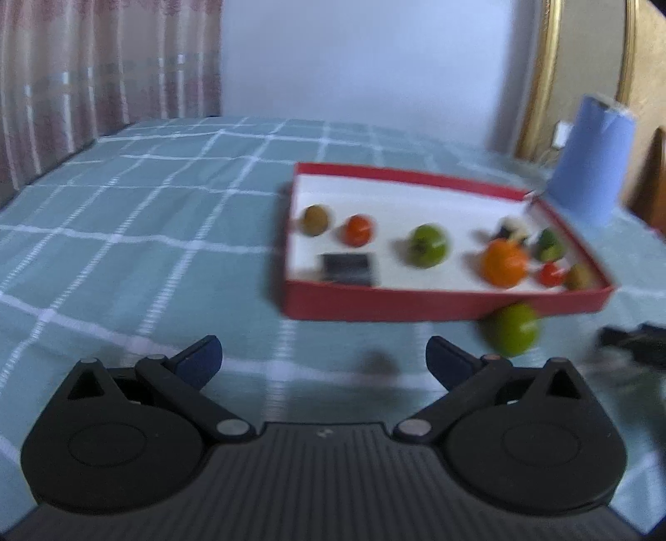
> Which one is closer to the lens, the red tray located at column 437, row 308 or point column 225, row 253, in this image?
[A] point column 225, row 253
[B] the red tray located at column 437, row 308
[B]
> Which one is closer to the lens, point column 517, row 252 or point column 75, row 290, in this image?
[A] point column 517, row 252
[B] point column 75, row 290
[B]
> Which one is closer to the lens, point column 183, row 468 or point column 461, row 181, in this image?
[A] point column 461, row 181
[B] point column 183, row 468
[B]
